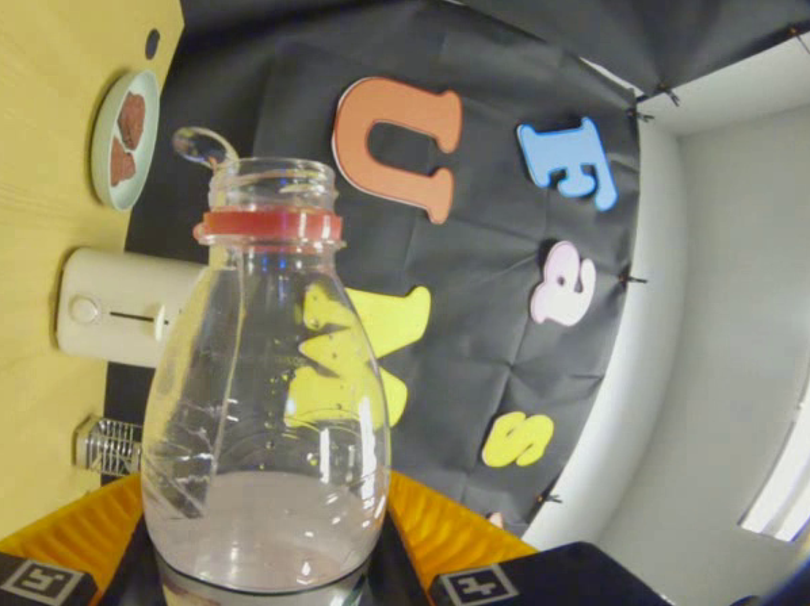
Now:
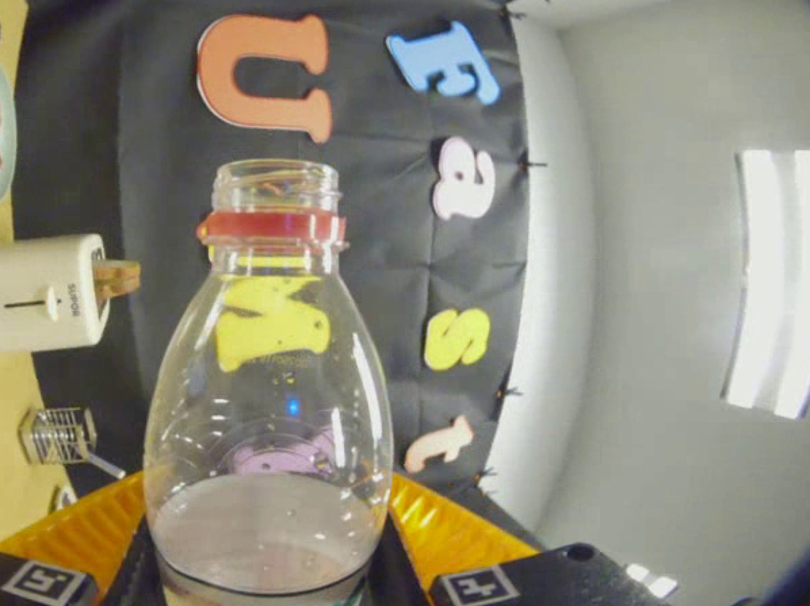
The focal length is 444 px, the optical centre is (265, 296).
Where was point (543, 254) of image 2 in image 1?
[621, 373]
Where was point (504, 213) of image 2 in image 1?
[595, 324]
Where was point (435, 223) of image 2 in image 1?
[527, 325]
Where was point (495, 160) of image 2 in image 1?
[597, 269]
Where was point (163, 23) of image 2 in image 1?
[308, 71]
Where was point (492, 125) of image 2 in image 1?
[602, 232]
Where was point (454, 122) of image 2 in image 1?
[567, 224]
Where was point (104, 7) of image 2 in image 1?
[264, 45]
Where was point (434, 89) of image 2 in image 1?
[554, 187]
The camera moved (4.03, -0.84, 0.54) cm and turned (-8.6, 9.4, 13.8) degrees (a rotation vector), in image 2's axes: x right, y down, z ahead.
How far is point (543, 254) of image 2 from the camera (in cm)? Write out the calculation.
Same point in image 1: (621, 373)
Lens distortion: too large to triangulate
Estimated depth ≈ 130.5 cm
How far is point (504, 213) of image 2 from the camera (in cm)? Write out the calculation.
Same point in image 1: (595, 324)
Lens distortion: too large to triangulate
Estimated depth ≈ 114.3 cm
